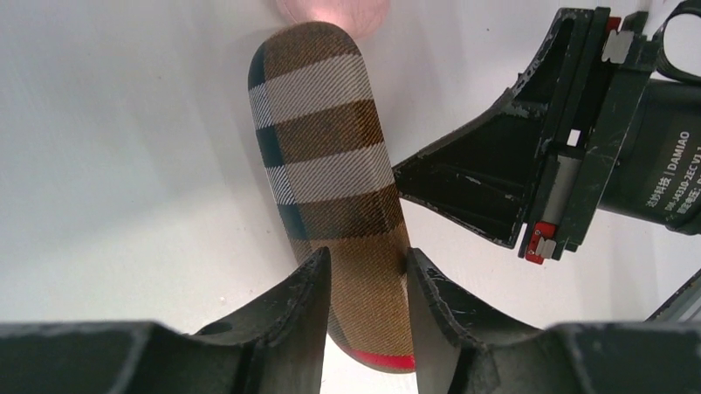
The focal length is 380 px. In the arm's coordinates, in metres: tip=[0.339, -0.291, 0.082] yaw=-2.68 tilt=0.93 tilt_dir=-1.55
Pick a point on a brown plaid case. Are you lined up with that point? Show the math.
Brown plaid case: at (317, 124)
Where the gripper would land, going straight down: (367, 256)
Gap right in the image ≈ -0.020 m
Gap up in the image ≈ 0.050 m
Image right, in the arm's axes = (cos(yaw), sin(yaw)) = (cos(-2.68), sin(-2.68)) = (-0.895, -0.445)
Image up, in the arm's axes = (-sin(yaw), cos(yaw)) = (0.445, -0.895)
Move = gap right × image right + gap up × image up = -0.020 × (-0.895, -0.445) + 0.050 × (0.445, -0.895) = (0.040, -0.036) m
Target = tip + move = (0.339, -0.291) + (0.040, -0.036) = (0.379, -0.327) m
Distance to move = √(0.040² + (-0.036)²) = 0.054 m
Lined up (within 0.02 m)? 0.054 ≥ 0.02, so no
